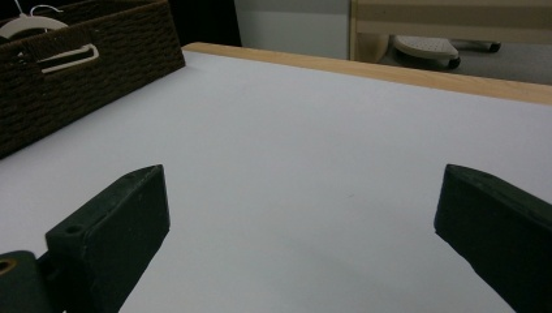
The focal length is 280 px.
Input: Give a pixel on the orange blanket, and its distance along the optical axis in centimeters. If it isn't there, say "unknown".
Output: unknown
Input: Find the basket and give the pixel. If it isn't there, say "unknown".
Output: (98, 72)
Input: Report the point-to-point distance between the surface at (249, 26) and the surface at (267, 121). (Unit: centimeters) Just the number.
Output: 155
